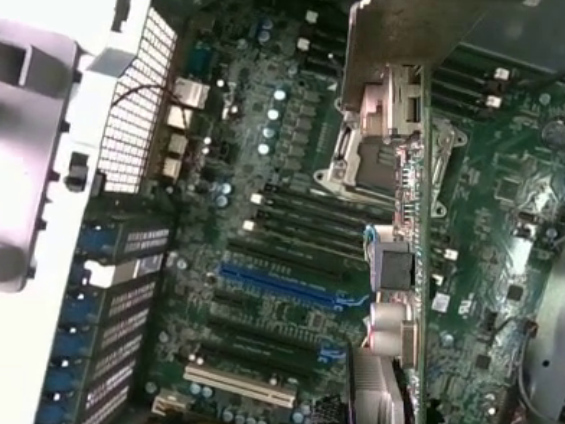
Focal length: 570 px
how about the green motherboard at (274,235), is it farther than 20 centimetres from the camera
(Y/N) Y
how about the surface at (258,384), is it farther than 20 centimetres from the camera
(Y/N) Y
how about the surface at (140,273), is it farther than 17 centimetres from the camera
(Y/N) Y
how about the surface at (218,403), is it farther than 30 centimetres from the camera
(Y/N) Y
